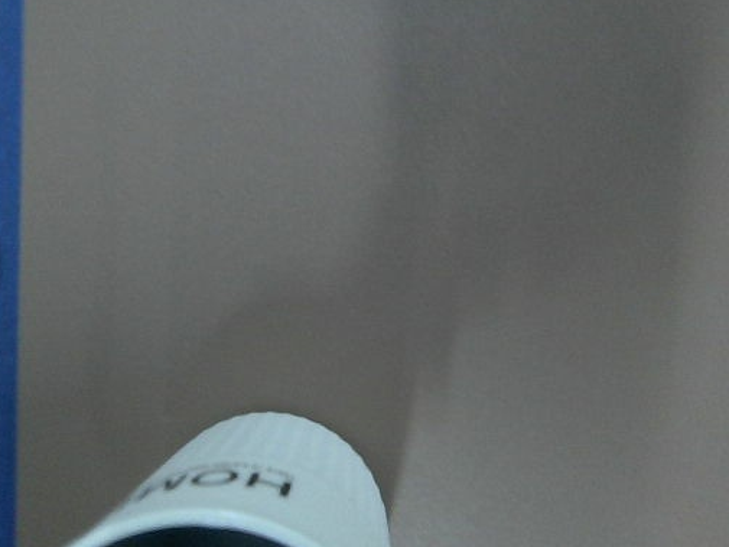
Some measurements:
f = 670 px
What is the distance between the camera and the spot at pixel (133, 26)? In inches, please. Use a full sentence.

The spot at pixel (133, 26) appears at a camera distance of 8.4 inches.

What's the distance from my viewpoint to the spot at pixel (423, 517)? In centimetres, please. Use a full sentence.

The spot at pixel (423, 517) lies at roughly 22.2 centimetres from the camera.

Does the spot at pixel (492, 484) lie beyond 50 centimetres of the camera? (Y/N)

N

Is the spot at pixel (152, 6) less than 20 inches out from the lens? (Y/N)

Y

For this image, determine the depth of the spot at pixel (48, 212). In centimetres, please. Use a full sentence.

In camera coordinates, the spot at pixel (48, 212) has a depth of 21.8 centimetres.

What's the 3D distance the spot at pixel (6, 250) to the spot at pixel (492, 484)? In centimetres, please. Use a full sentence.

The distance separating the spot at pixel (6, 250) and the spot at pixel (492, 484) is roughly 18.0 centimetres.

